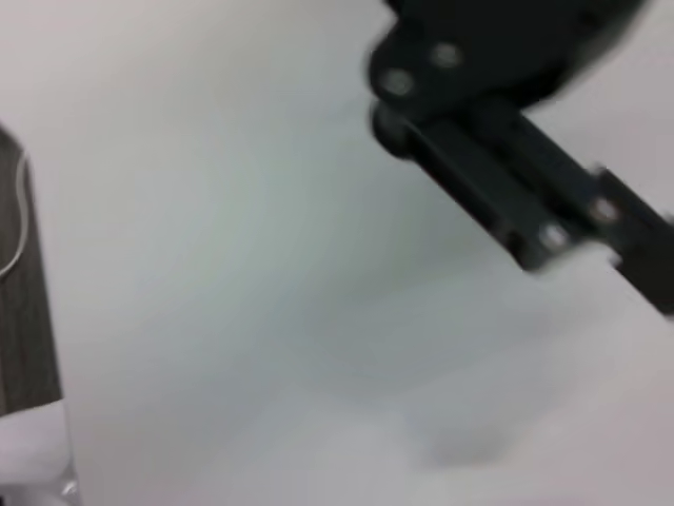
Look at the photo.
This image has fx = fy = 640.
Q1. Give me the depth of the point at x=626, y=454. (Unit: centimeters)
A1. 24.9 cm

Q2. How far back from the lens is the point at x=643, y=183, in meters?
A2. 0.279 m

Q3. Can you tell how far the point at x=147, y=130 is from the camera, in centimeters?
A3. 31.6 cm

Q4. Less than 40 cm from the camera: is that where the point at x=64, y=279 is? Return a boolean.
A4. True

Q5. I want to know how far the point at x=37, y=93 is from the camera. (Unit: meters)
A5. 0.330 m

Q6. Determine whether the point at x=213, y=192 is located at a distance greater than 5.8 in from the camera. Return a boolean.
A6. True

